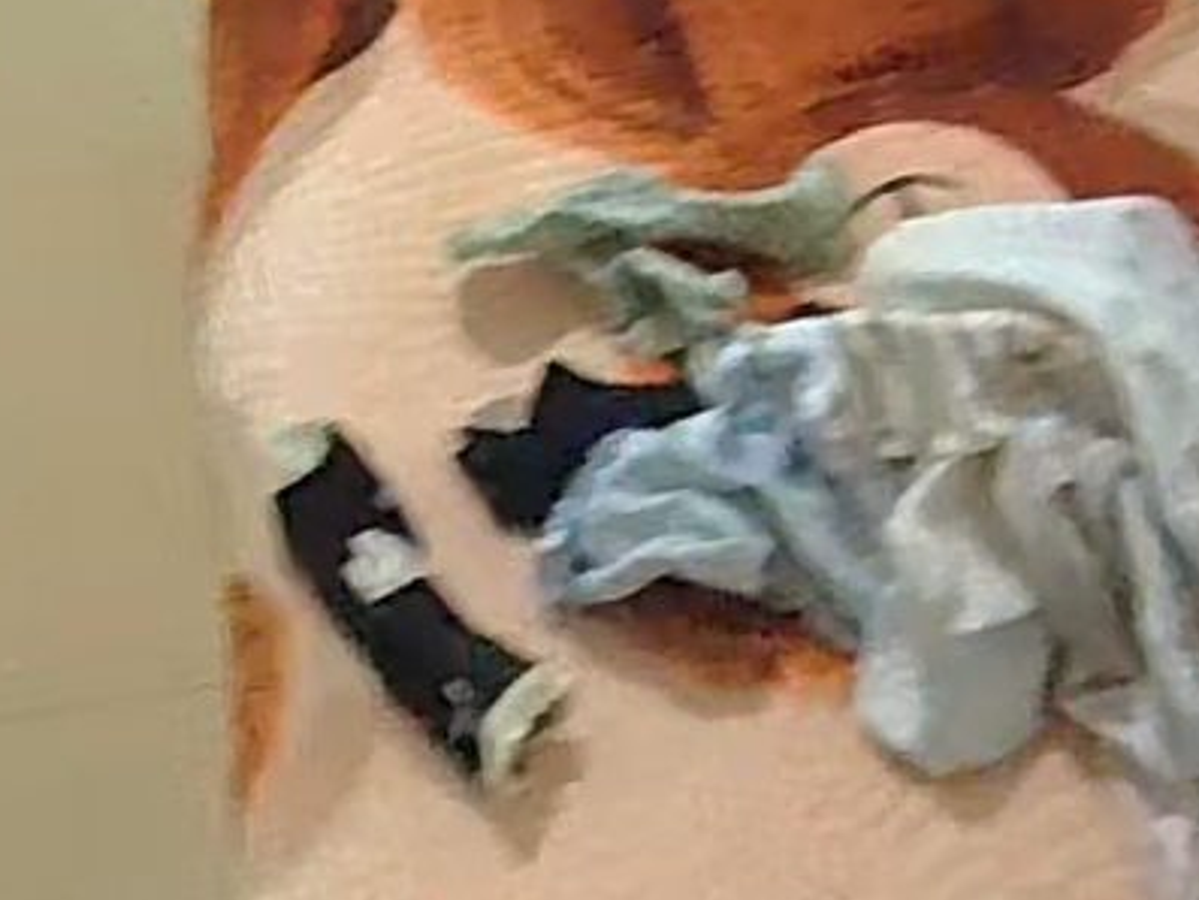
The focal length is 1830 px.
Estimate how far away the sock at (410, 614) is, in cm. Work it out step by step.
Opposite edges: (274, 451), (532, 745)
Real size ≈ 16.4 cm
Size in the image = √((532 − 274)² + (745 − 451)²) = 391 px
Distance = focal length × real size / size in the image = 1830 × 16.4 / 391 = 76.8 cm
